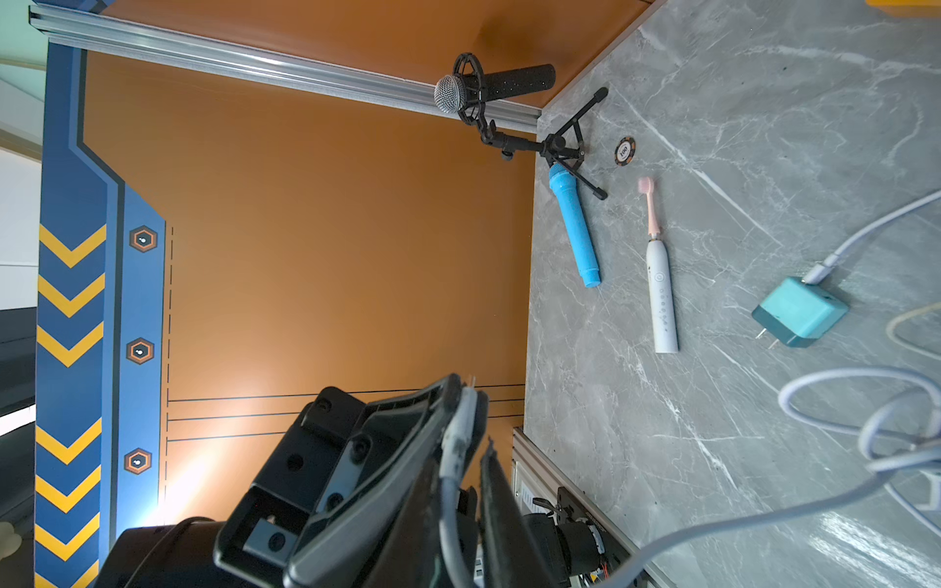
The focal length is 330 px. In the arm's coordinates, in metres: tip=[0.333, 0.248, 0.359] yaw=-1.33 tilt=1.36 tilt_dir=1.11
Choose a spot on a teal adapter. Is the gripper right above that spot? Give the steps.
Teal adapter: pixel (800, 309)
Going straight down, the gripper lands at: (462, 475)
Gap right in the picture ≈ -0.088 m (as if seen from straight overhead; perspective puts the point's pixel right of the landing spot)
Gap up in the picture ≈ 0.074 m
Picture right, in the arm's axes = (cos(yaw), sin(yaw)) = (cos(-1.33), sin(-1.33)) = (0.238, -0.971)
Picture up, in the arm's axes = (-sin(yaw), cos(yaw)) = (0.971, 0.238)
Move = gap right × picture right + gap up × picture up = -0.088 × (0.238, -0.971) + 0.074 × (0.971, 0.238) = (0.051, 0.103) m
Goal = tip + move = (0.333, 0.248) + (0.051, 0.103) = (0.384, 0.351) m
Length of the move = √(0.051² + 0.103²) = 0.115 m
Lined up (within 0.02 m)? 0.115 ≥ 0.02, so no
